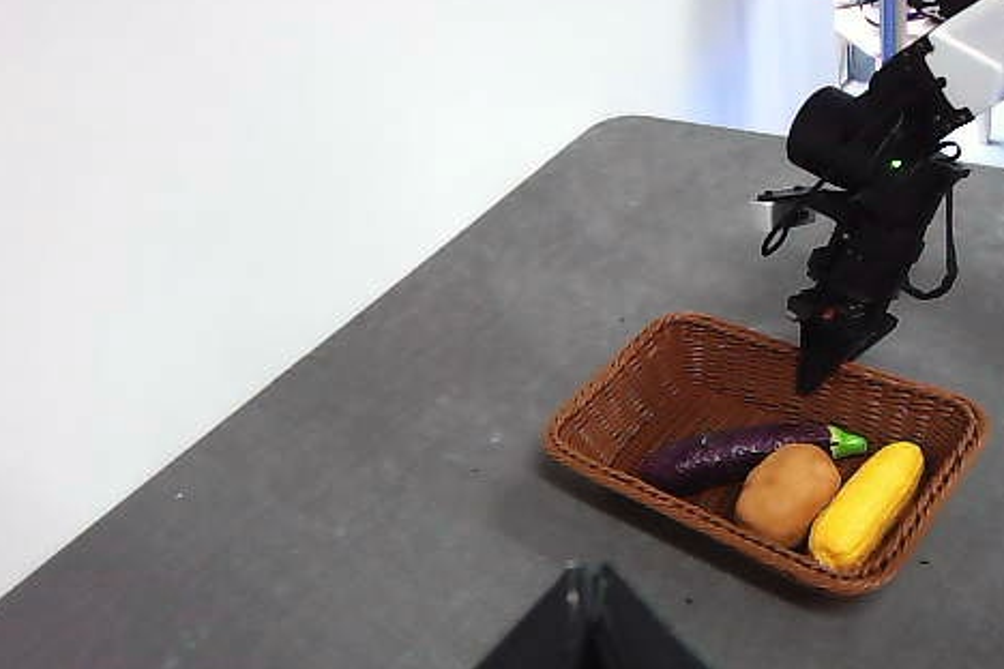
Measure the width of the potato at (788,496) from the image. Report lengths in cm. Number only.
5.6
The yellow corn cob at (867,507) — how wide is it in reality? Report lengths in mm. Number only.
42
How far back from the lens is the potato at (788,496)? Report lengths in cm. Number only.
67.2
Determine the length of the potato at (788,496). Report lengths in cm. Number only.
8.0
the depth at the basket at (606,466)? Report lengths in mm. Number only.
746
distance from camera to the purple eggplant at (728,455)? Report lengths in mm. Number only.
725
